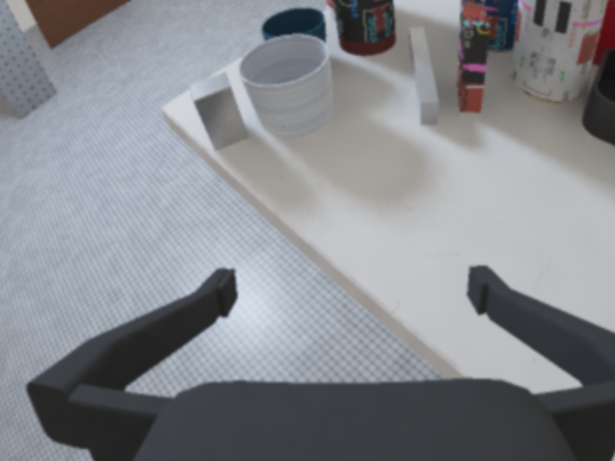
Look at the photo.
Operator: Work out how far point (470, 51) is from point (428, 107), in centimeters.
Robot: 5
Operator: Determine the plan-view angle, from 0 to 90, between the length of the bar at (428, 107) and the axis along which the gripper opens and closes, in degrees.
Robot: 88
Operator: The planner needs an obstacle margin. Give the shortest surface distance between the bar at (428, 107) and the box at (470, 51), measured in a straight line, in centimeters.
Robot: 2
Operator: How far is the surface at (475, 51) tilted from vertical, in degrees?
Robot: 0
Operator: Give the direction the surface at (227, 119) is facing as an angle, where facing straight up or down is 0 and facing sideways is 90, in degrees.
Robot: 90
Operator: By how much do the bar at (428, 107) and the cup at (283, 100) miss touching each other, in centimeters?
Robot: 6
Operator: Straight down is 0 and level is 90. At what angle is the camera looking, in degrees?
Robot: 37
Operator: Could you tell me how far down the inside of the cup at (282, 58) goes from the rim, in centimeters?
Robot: 5
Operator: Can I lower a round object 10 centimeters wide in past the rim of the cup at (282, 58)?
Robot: No.
